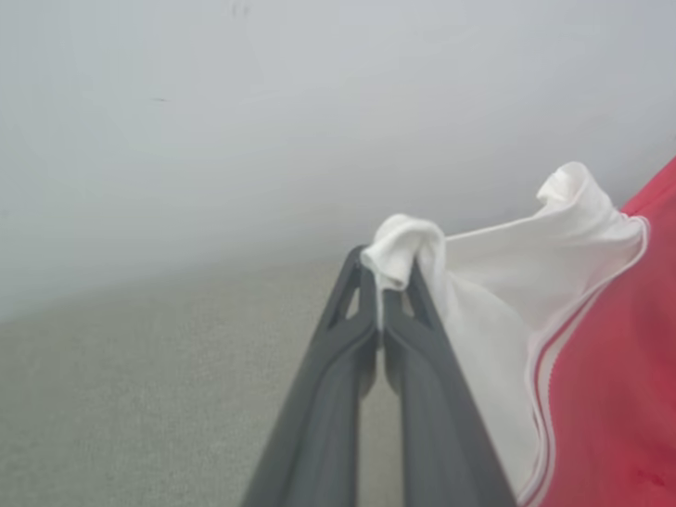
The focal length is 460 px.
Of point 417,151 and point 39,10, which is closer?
point 39,10

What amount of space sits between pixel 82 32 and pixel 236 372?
0.380 metres

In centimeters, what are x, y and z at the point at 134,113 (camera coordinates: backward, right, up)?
(-54.4, -23.0, 16.2)

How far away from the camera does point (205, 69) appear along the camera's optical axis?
20.72 inches

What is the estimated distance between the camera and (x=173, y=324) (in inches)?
18.57

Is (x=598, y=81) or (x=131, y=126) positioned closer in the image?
(x=131, y=126)

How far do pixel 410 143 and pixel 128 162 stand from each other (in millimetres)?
360

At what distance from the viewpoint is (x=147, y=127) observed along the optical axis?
1.823ft

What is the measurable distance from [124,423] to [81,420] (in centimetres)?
3.7

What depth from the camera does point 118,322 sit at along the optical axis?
1.589ft

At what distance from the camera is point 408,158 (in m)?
0.645

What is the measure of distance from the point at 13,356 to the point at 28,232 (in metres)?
0.206

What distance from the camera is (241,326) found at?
0.460 meters

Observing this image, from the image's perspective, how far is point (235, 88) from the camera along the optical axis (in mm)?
545

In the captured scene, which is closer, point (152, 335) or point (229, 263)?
point (152, 335)

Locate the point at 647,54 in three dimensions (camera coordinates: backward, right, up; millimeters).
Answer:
(-622, 474, 306)

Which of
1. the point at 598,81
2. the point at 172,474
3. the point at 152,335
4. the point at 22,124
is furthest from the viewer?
the point at 598,81

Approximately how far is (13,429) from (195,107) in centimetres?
36.1

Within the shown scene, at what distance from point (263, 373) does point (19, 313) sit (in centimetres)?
45.8

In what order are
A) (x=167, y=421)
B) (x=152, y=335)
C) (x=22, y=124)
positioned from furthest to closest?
(x=22, y=124), (x=152, y=335), (x=167, y=421)

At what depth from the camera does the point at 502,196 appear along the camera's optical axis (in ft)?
2.375

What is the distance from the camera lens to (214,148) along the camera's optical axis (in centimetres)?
58.5

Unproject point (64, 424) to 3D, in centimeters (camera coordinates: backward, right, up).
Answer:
(-39.0, -21.2, -13.4)
